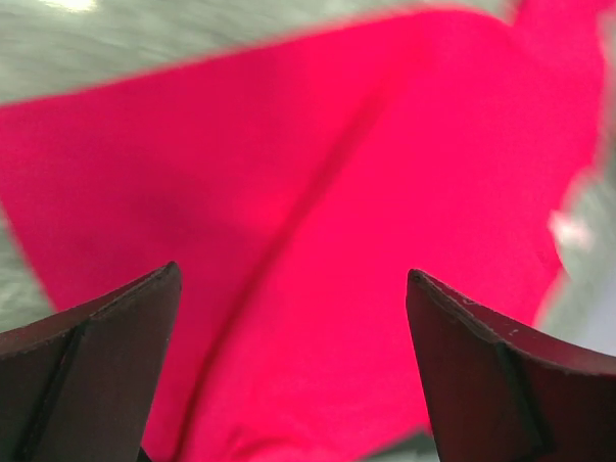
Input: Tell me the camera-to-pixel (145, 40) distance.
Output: ~8.6 inches
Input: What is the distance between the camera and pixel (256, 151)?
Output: ~10.8 inches
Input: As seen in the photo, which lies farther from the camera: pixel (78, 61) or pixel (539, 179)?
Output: Pixel (539, 179)
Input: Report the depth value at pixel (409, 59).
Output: ~12.5 inches
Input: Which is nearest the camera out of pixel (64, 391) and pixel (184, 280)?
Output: Pixel (64, 391)
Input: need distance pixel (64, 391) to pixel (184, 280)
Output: ~7.8 inches
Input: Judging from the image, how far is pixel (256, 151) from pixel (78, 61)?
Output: ~4.5 inches
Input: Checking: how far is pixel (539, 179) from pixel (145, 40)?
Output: ~18.3 inches
